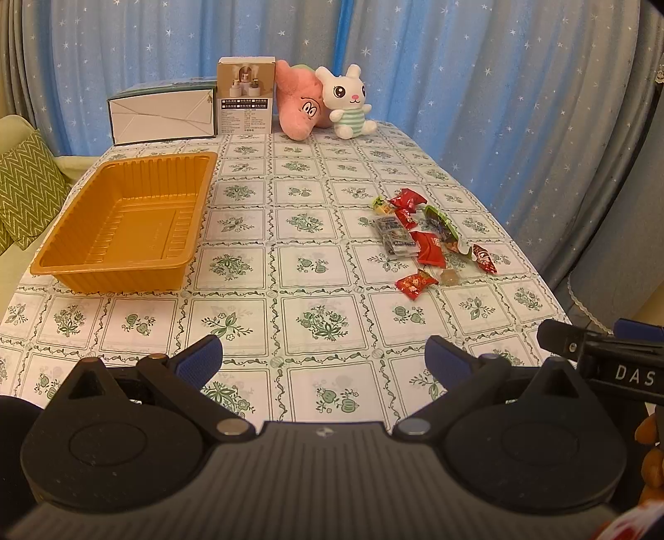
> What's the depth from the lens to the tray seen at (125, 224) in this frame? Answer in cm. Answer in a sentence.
The z-distance from the camera to the tray seen at (125, 224) is 39.9 centimetres.
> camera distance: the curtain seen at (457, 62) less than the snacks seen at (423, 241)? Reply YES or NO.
NO.
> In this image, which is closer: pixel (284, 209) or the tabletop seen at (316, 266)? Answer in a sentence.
Between pixel (284, 209) and the tabletop seen at (316, 266), the lens is nearest to the tabletop seen at (316, 266).
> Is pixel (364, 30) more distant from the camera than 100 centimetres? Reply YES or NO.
NO.
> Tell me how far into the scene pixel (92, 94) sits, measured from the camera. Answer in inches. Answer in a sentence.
In camera coordinates, pixel (92, 94) has a depth of 33.8 inches.
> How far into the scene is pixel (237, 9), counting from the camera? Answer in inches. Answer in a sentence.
The distance between the lens and pixel (237, 9) is 26.8 inches.
